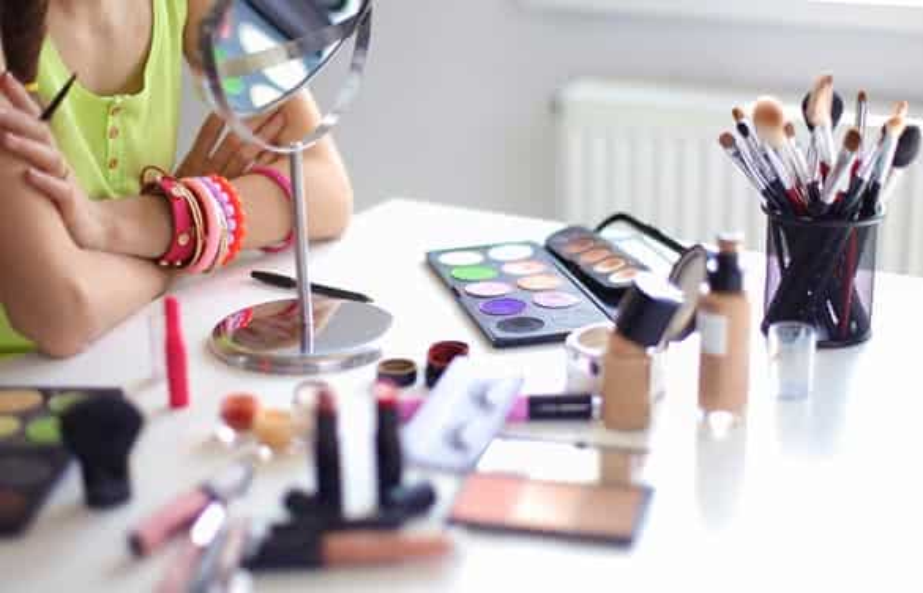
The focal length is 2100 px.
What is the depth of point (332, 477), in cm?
130.8
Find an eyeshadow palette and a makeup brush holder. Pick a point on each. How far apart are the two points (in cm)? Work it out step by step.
Eyeshadow palette: pixel (516, 292), depth ~ 164.1 cm
Makeup brush holder: pixel (822, 276), depth ~ 154.1 cm
Difference across the image ~ 22.3 cm
Depth difference = 164.1 - 154.1 = 10.0 cm
Straight-line distance = sqrt(difference across the image**2 + depth difference**2) = sqrt(22.3**2 + 10.0**2) = 24.4 cm
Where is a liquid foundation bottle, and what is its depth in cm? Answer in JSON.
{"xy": [724, 335], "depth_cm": 143.8}
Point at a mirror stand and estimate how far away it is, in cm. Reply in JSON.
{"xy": [300, 317], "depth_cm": 157.4}
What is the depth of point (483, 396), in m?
1.445
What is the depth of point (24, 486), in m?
1.343
